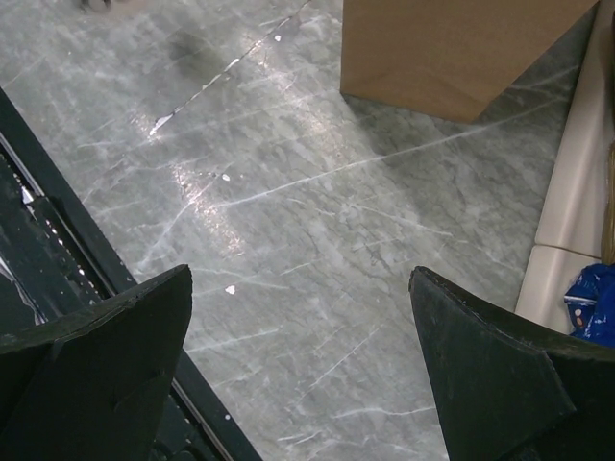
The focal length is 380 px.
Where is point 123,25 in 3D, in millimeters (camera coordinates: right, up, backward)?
(-194, 206, -379)

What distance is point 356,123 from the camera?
35.0 cm

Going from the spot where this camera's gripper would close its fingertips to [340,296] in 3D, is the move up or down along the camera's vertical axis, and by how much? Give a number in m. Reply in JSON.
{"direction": "down", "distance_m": 0.044}

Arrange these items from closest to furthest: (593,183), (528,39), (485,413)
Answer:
(485,413) → (528,39) → (593,183)

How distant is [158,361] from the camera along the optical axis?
4.58 inches

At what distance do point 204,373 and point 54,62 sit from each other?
1.153 feet

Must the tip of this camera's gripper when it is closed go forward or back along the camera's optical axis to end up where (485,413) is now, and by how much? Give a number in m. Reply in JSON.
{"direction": "back", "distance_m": 0.064}

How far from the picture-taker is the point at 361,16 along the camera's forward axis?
0.222m

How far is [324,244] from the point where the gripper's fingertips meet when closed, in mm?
201

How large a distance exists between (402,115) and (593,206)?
6.76 inches

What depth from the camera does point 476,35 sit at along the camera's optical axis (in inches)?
8.26

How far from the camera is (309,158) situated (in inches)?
13.91

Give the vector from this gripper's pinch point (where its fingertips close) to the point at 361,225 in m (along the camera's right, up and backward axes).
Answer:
(0.049, 0.021, -0.197)

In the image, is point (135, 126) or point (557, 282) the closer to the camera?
point (557, 282)

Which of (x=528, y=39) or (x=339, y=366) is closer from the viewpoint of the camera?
(x=528, y=39)

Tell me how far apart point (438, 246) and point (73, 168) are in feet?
1.204

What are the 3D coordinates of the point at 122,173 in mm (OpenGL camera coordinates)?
(-191, 55, -374)

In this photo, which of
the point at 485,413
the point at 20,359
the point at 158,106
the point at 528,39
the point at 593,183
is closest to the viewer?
the point at 20,359

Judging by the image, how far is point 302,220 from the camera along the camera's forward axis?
1.156ft

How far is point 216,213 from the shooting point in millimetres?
362

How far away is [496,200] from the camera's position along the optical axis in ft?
1.095

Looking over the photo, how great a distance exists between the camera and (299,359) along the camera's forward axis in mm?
349

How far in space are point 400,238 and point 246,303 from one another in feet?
0.509

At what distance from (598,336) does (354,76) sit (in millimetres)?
262

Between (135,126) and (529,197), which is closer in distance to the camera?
(529,197)

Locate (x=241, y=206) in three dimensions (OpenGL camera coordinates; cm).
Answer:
(-6.9, 2.0, -35.9)

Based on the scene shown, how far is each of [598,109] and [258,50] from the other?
29.7 centimetres
